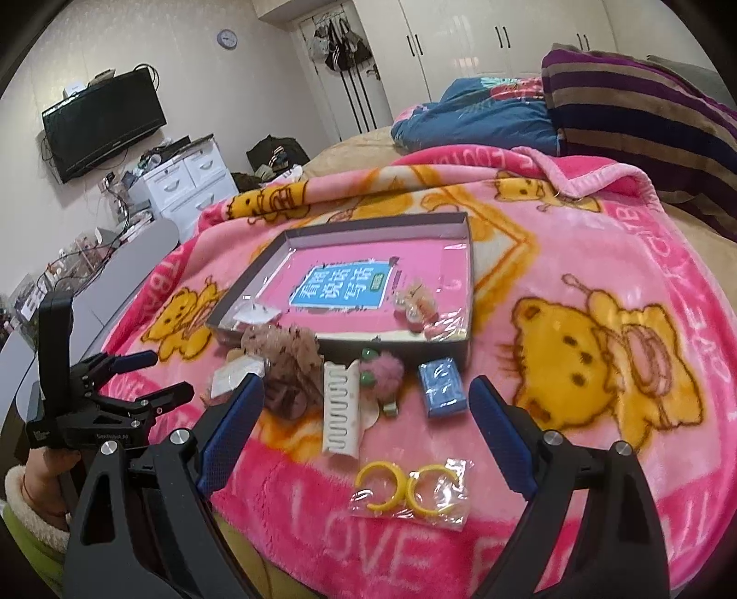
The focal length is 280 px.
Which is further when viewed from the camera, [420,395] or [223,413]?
[420,395]

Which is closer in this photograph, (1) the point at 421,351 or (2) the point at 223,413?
(2) the point at 223,413

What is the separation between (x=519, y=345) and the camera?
8.96 inches

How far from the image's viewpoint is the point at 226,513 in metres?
0.178

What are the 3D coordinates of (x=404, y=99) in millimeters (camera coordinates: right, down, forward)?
(345, -1878, 2083)

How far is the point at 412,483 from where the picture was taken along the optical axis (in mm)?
154

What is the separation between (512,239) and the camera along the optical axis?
0.341m

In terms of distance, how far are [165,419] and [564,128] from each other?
87.1 centimetres

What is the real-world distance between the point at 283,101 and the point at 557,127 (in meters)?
2.768

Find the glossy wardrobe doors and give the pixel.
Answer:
(462, 43)

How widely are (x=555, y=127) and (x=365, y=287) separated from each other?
1.905 feet

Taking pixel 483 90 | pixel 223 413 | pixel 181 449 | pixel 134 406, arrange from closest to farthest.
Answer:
pixel 181 449
pixel 223 413
pixel 134 406
pixel 483 90

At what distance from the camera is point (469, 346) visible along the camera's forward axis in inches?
8.29

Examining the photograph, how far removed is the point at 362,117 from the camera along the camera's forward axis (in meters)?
2.778

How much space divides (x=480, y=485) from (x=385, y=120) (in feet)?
11.058

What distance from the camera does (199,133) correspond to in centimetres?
149.2

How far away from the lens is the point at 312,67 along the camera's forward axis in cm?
241.0

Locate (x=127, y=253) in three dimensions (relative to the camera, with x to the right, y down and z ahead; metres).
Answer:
(-1.061, -0.226, 0.904)
